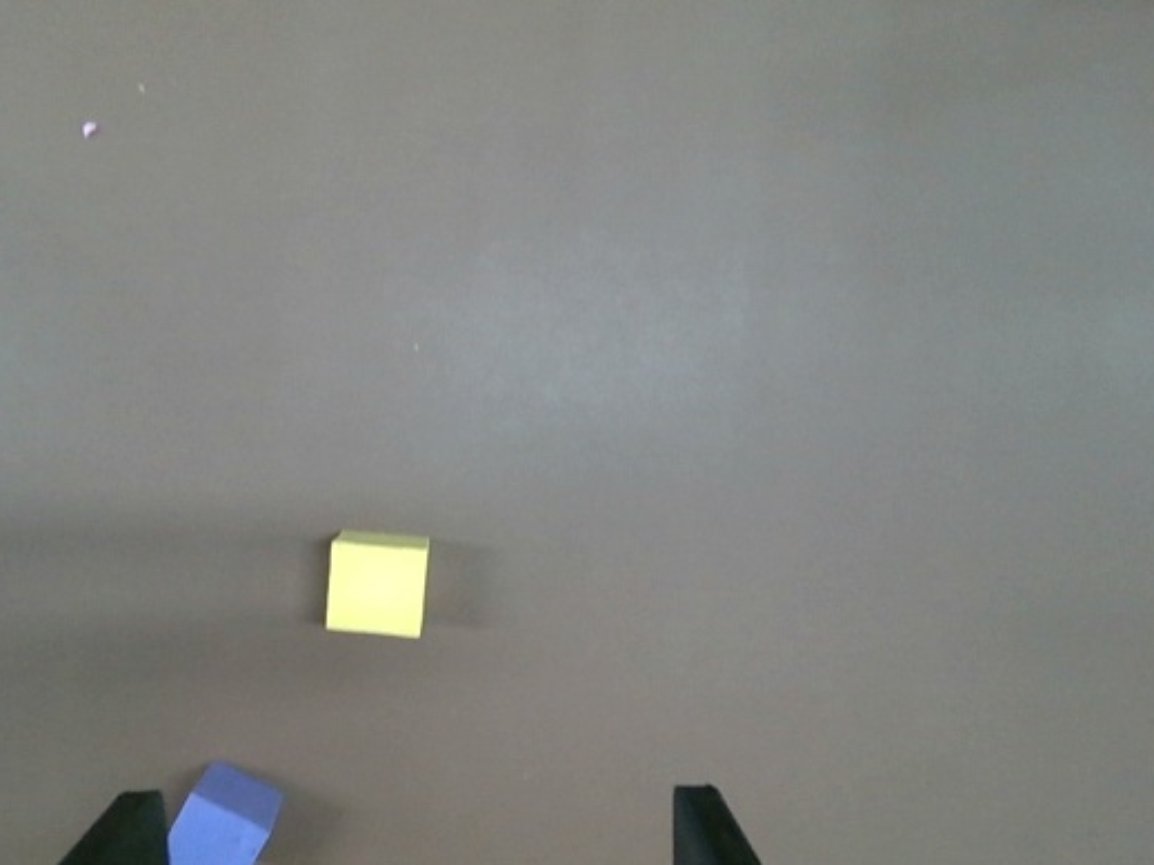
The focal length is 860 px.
Prompt: If this photo were printed on thin paper, held up to a light and viewed from the back, on which side would the purple cube at (x=223, y=826) be: right or left?
1) right 2) left
Response: 1

Prompt: Which of the yellow cube at (x=376, y=570) or the purple cube at (x=223, y=826) would a wiper moving upward from the image's bottom border reach sooner?
1) the purple cube 2) the yellow cube
Response: 1

Prompt: Hooking the purple cube at (x=223, y=826) and towing it leftward across the picture would take it which way, toward the centre or away from the centre?
1) toward the centre 2) away from the centre
Response: 2

